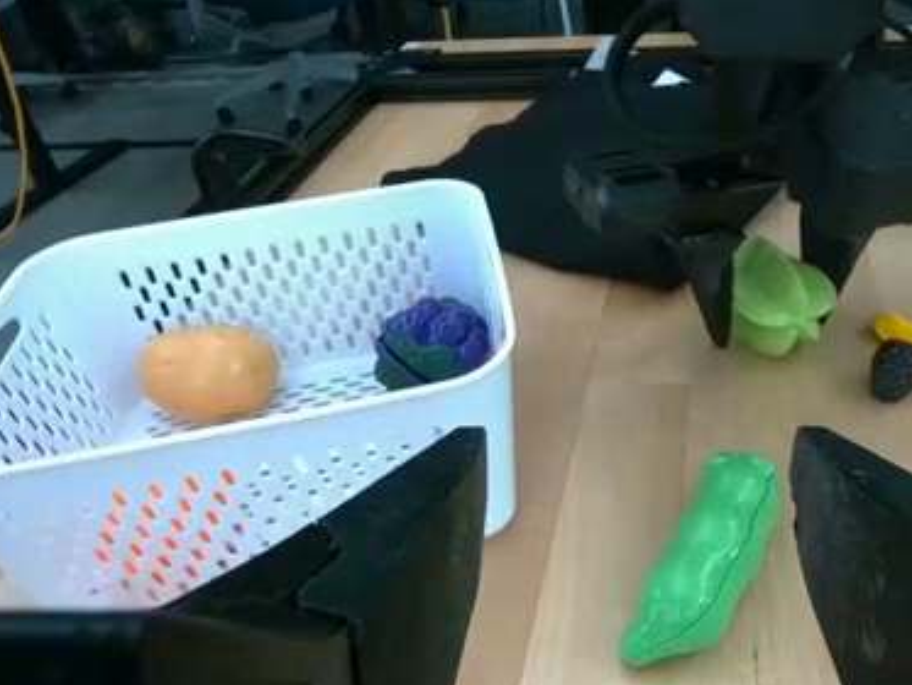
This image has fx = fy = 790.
How far must I push the gripper forward so the fingertips line up with the green pea pod at (712, 559)?
Answer:
About 11.3 cm, forward only.
In tool terms, how much left/right and up/down until the tool tip points at the green pea pod at (712, 559)?
Answer:
That's 3.5 cm right and 10.0 cm down.
Should the TCP slide left or right to align with the tan potato at (206, 365)?
Answer:
The tan potato at (206, 365)? left.
